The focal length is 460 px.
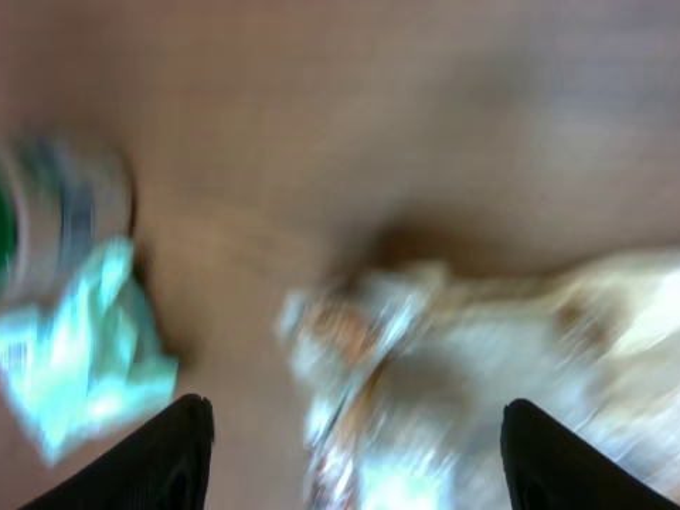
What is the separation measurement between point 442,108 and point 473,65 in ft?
0.06

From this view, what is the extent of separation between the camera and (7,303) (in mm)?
267

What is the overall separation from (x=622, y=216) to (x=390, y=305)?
0.304ft

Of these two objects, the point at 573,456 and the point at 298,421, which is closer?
the point at 573,456

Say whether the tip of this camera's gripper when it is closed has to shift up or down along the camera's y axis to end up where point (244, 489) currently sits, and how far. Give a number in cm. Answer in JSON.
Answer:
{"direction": "down", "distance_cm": 9.0}

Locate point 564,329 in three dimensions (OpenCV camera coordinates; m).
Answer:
(0.088, 0.029, 0.174)

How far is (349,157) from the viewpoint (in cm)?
18.9

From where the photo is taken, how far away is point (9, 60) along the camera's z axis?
0.750 ft

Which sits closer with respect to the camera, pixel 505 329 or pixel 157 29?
pixel 505 329

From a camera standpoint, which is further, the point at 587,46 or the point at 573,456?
the point at 587,46

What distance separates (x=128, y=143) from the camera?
0.720 feet

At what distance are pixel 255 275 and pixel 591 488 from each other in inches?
6.83

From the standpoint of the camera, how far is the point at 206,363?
235 millimetres

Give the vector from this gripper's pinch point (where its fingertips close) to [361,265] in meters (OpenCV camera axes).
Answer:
(0.004, -0.030, 0.104)

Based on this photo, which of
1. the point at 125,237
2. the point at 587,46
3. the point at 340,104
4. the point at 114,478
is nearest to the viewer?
the point at 114,478

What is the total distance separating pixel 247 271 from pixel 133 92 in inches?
3.76

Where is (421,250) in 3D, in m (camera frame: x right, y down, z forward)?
(0.034, -0.002, 0.189)

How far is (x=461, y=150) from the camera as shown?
17.5 centimetres

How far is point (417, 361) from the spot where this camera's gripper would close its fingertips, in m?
0.09

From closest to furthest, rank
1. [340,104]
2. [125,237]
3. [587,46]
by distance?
[587,46]
[340,104]
[125,237]

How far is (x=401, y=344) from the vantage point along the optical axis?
0.18 m

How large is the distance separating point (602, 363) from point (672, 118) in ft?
0.30

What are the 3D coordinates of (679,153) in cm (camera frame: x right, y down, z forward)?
(12.0, -3.6, 15.3)

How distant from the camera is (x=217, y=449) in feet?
0.81

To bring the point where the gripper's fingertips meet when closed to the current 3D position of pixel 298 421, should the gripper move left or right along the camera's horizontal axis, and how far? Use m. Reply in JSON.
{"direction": "left", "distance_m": 0.026}

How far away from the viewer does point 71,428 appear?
0.804 ft

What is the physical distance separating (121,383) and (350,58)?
0.561ft
